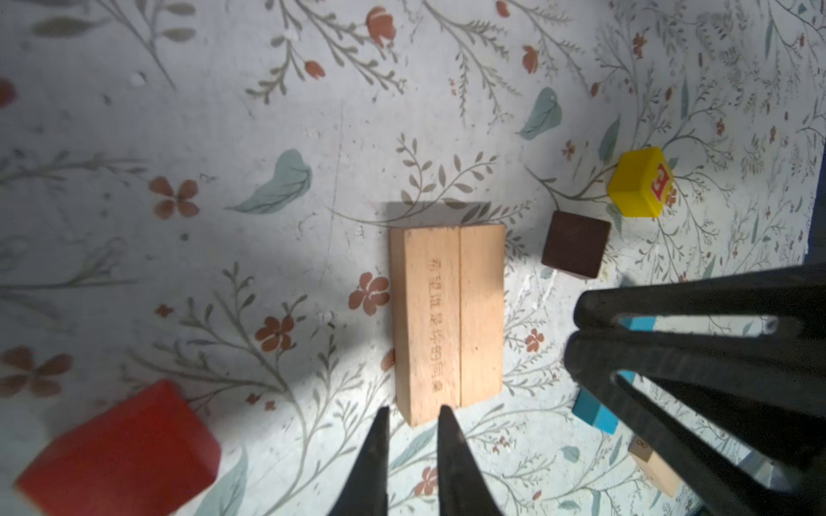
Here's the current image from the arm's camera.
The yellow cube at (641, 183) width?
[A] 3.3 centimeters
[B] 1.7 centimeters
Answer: [A] 3.3 centimeters
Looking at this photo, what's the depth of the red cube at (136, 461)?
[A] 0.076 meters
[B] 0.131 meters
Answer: [A] 0.076 meters
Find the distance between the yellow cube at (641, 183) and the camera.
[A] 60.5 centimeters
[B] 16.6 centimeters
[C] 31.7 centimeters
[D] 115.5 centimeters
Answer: [B] 16.6 centimeters
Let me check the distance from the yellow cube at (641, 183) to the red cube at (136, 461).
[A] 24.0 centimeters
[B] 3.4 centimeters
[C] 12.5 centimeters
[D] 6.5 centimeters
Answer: [A] 24.0 centimeters
